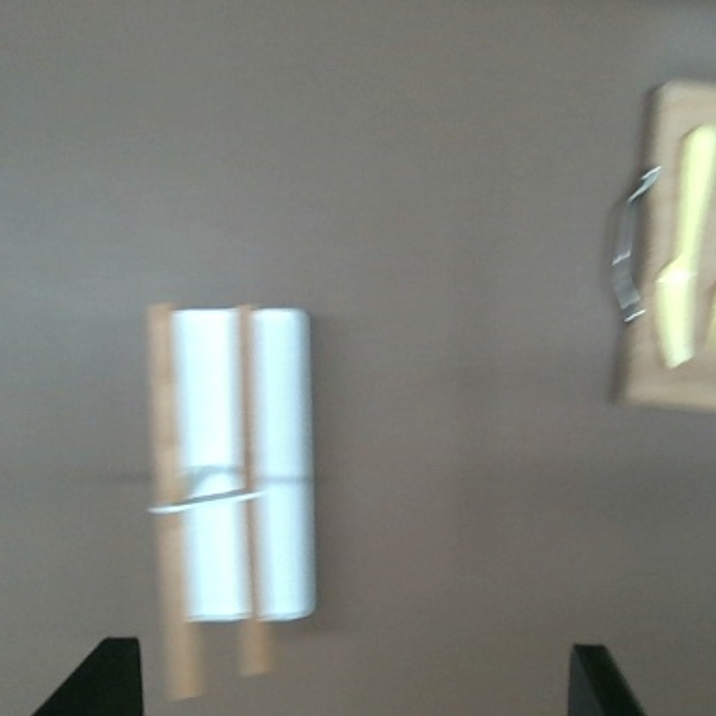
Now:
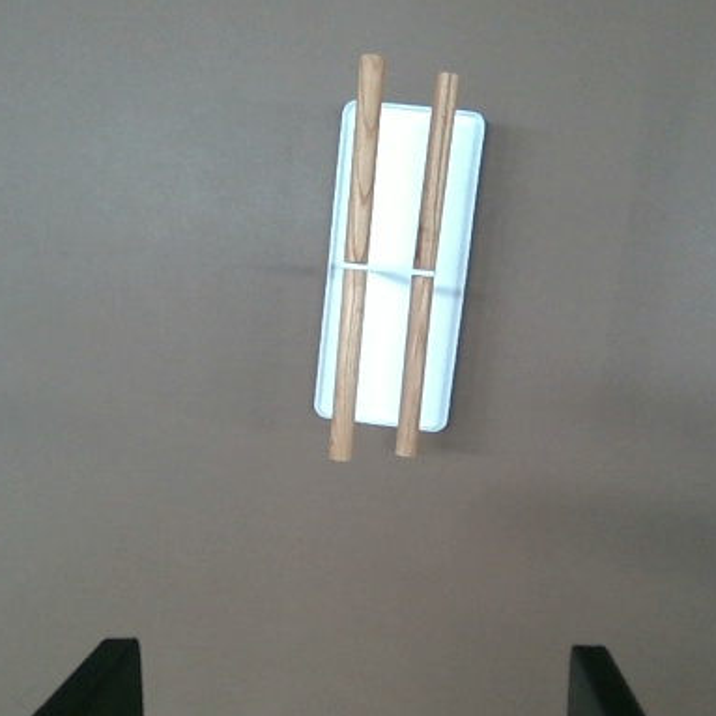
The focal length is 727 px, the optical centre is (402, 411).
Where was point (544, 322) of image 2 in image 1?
[389, 498]
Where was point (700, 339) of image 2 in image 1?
[539, 494]
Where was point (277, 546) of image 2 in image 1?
out of view
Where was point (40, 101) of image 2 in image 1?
out of view
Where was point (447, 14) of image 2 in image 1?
[252, 220]
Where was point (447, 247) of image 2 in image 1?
[286, 442]
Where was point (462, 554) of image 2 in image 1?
out of view
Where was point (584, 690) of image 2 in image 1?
on the gripper
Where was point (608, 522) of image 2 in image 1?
[480, 680]
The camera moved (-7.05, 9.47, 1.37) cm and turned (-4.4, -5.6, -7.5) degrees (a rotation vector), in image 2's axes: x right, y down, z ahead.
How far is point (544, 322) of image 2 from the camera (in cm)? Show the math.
In image 1: (389, 498)
Lens distortion: small
Corrected for the turn = (389, 498) rotated by (4.4, 5.6, 7.5) degrees = (452, 444)
Disparity in y = 444 − 322 = 122 px
Pixels from centre = 444 − 411 = 33 px
Depth = (focal length × move down − pixels from centre × move ahead) ÷ disparity = (727 × 9.47 − 33 × 1.37) ÷ 122 = (6884.69 − 45.21) ÷ 122 = 6839.48 ÷ 122 = 56.1 cm
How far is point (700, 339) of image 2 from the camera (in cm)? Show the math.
In image 1: (539, 494)
Lens distortion: small
Corrected for the turn = (539, 494) rotated by (4.4, 5.6, 7.5) degrees = (604, 461)
Disparity in y = 461 − 339 = 122 px
Pixels from centre = 461 − 411 = 50 px
Depth = (focal length × move down − pixels from centre × move ahead) ÷ disparity = (727 × 9.47 − 50 × 1.37) ÷ 122 = (6884.69 − 68.5) ÷ 122 = 6816.19 ÷ 122 = 55.9 cm
